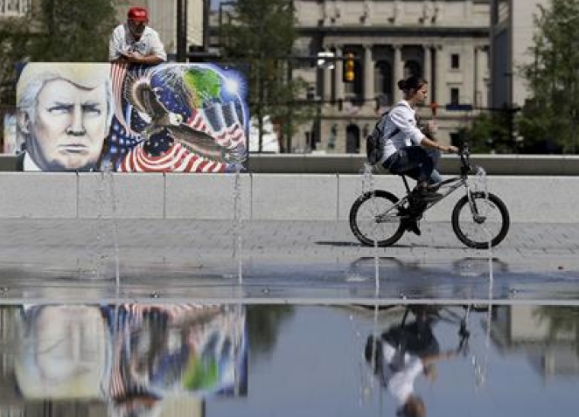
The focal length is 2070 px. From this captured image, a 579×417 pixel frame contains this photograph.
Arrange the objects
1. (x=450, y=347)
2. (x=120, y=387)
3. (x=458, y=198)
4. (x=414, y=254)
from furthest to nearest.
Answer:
1. (x=458, y=198)
2. (x=414, y=254)
3. (x=450, y=347)
4. (x=120, y=387)

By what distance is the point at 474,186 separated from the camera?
21.9 meters

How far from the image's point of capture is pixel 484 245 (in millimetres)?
19564

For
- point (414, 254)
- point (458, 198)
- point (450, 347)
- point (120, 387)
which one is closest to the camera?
point (120, 387)

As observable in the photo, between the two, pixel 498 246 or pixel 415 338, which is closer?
pixel 415 338

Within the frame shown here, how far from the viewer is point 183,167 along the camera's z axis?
25.1m

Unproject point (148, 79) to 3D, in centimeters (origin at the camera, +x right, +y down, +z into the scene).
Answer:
(-168, -154, 2464)

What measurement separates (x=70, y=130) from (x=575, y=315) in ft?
43.6

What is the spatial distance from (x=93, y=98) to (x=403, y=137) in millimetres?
6333

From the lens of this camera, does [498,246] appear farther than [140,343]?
Yes

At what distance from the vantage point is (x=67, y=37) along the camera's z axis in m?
66.9

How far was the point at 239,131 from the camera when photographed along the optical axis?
2541cm

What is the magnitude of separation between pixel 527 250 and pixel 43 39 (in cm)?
4742

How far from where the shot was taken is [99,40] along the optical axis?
66997mm

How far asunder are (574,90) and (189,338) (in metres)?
65.5

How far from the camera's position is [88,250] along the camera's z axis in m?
18.5

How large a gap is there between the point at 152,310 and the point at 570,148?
64.1 meters

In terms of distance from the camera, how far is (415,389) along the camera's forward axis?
9156 mm

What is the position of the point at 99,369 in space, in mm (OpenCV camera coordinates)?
(-893, 755, 9699)

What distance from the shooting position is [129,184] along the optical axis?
23.5m

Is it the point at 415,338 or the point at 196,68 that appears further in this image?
the point at 196,68

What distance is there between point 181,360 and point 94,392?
130cm

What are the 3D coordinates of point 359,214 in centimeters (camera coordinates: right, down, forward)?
(66, 6, 1971)
